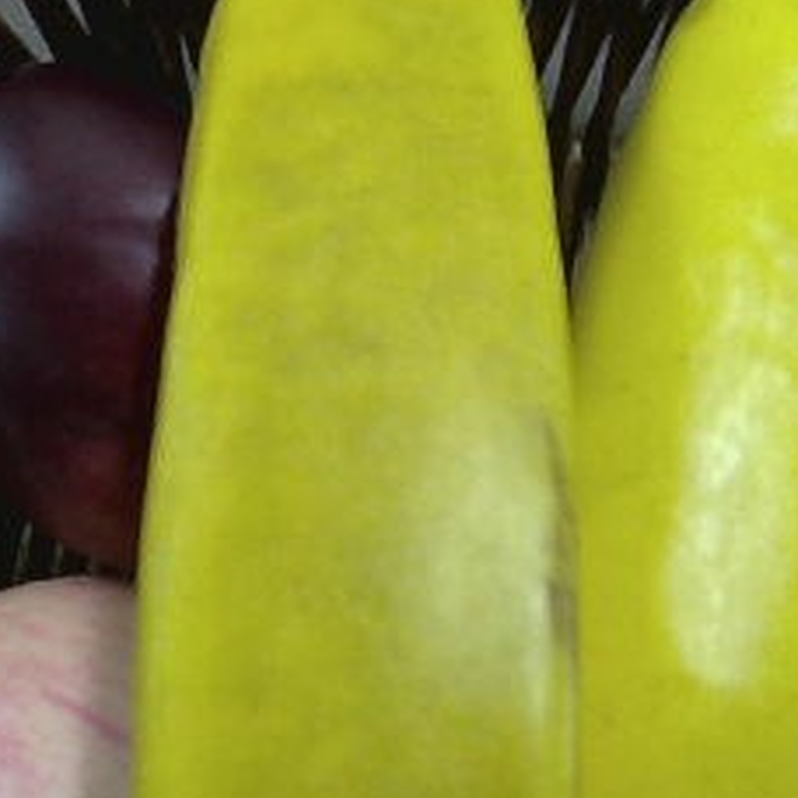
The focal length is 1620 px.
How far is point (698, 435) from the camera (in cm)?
16.4
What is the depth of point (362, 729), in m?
0.124
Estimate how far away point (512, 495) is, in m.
0.130
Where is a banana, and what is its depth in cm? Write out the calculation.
Pixel: (358, 544)
Edge pixels: (148, 504), (558, 504)
Size in the image = 558 − 148 = 410 px
Physical size ≈ 3.4 cm
Distance from the camera = focal length × physical size / size in the image = 1620 × 3.4 / 410 = 13.4 cm
